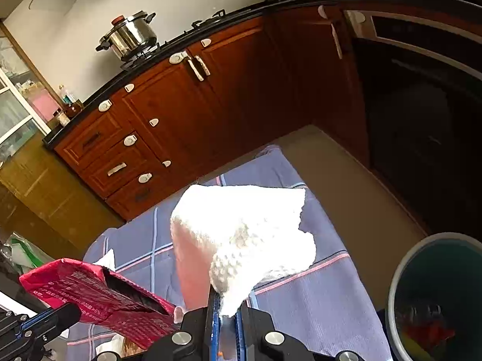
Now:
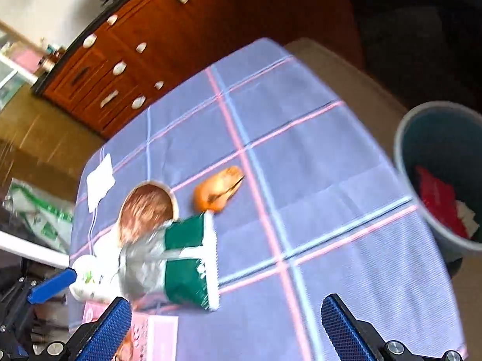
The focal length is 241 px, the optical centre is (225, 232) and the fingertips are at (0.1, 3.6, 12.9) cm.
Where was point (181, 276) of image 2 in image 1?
out of view
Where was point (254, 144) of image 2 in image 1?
[257, 291]
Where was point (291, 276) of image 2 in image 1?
out of view
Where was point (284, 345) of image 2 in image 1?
out of view
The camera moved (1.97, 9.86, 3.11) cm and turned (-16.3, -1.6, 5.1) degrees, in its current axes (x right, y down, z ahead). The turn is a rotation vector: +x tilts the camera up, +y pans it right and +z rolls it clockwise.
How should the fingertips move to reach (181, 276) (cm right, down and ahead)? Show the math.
Same point in image 1: out of view, so can't triangulate
Estimated depth ~ 24.4 cm
Right of the camera ~ -4.6 cm
Down from the camera ~ 4.6 cm
Offset = (right, down, depth) - fingertips = (-4.6, 4.6, 24.4) - (0.1, 3.6, 12.9) = (-4.7, 1.0, 11.5) cm
If I closed now, would that point be between the fingertips? no
